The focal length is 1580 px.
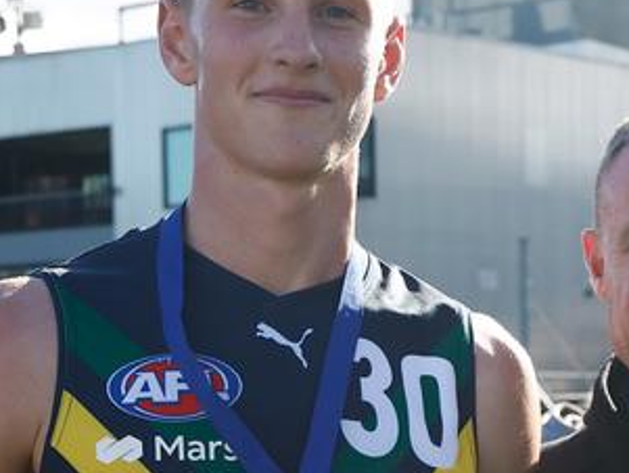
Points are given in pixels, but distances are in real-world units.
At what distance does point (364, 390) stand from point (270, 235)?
0.31 metres

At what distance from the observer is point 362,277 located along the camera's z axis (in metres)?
2.79

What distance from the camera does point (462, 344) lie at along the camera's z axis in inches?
109

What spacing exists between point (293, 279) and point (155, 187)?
3329 cm

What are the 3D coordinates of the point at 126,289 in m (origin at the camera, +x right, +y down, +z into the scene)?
(-0.31, 0.09, 2.63)

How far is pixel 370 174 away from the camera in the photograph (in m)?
34.2

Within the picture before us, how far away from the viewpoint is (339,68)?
2.62 meters

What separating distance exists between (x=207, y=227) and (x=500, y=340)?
58 cm

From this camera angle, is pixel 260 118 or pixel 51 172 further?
pixel 51 172

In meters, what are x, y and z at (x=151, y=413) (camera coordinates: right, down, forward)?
(-0.26, 0.28, 2.51)

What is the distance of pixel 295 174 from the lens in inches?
105

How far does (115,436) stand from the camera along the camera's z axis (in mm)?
2487

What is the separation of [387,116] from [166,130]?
5.13 metres

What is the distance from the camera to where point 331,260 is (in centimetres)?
276

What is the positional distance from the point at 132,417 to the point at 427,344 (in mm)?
545

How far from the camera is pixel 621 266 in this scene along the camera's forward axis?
3084mm

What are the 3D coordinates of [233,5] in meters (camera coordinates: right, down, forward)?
(-0.13, -0.38, 2.64)

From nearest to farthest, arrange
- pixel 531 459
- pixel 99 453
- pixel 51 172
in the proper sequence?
pixel 99 453, pixel 531 459, pixel 51 172

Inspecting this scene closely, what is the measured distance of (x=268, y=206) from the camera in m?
2.69

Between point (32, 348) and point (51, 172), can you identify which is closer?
point (32, 348)

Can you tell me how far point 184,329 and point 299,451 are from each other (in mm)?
273

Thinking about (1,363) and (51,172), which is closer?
(1,363)

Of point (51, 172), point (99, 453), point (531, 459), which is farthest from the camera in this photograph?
point (51, 172)
